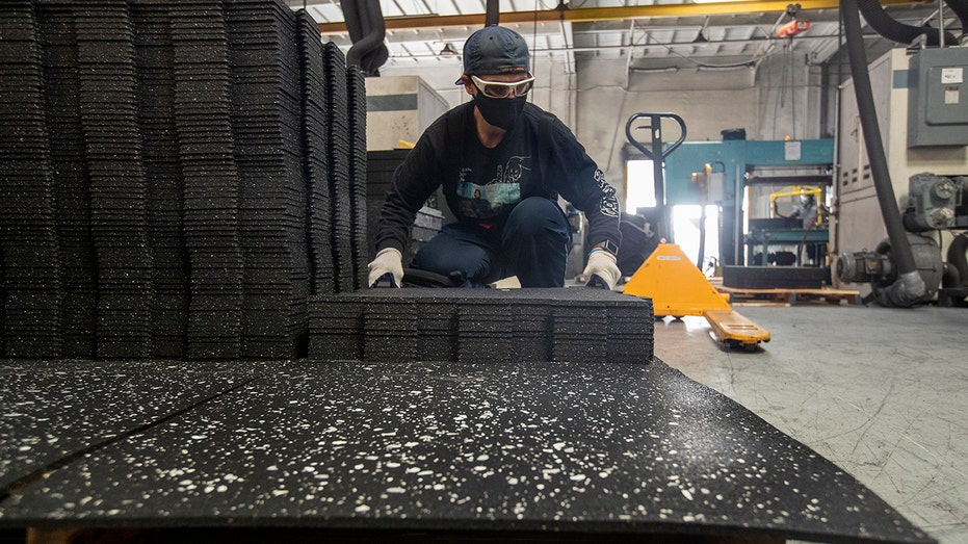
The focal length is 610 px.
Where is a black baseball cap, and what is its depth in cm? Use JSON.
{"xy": [495, 52], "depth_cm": 174.7}
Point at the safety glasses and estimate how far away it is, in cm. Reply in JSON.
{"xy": [503, 87], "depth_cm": 176.5}
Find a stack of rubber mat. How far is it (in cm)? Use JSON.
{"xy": [69, 182], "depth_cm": 137.3}
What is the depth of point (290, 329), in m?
1.39
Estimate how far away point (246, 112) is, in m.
1.35
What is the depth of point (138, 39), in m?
1.36
